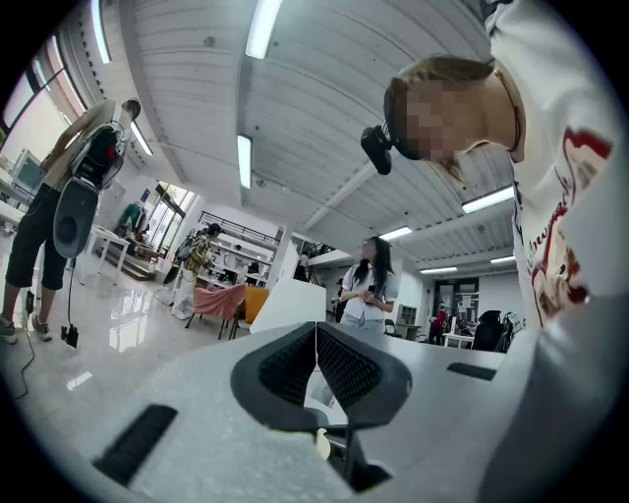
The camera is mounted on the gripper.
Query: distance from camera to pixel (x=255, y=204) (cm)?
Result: It's 400.9 cm away.
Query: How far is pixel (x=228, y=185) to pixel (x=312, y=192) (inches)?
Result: Estimated: 86.3 in.
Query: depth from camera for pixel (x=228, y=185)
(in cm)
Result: Looks like 327.7 cm.
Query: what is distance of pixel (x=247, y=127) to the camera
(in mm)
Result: Maybe 1726 mm.
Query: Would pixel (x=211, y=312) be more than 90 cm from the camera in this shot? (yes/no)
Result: yes
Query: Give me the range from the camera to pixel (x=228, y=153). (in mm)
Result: Around 2255 mm.
